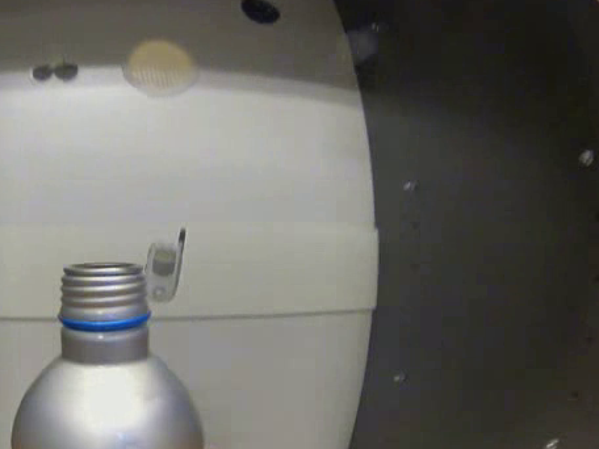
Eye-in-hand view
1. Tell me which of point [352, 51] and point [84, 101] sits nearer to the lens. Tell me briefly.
Closer: point [84, 101]
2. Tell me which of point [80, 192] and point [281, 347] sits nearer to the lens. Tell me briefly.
Closer: point [80, 192]
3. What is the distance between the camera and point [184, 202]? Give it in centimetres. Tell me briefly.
28.1 cm, roughly.
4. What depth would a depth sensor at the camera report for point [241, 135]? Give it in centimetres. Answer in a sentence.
The camera is 30.7 cm from point [241, 135].
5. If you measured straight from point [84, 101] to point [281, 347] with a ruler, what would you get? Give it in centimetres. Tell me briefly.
Just about 25.0 cm.
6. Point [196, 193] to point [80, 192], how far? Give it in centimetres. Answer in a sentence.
The distance is about 8.0 cm.
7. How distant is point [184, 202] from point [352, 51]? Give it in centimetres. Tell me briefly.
About 23.1 cm.
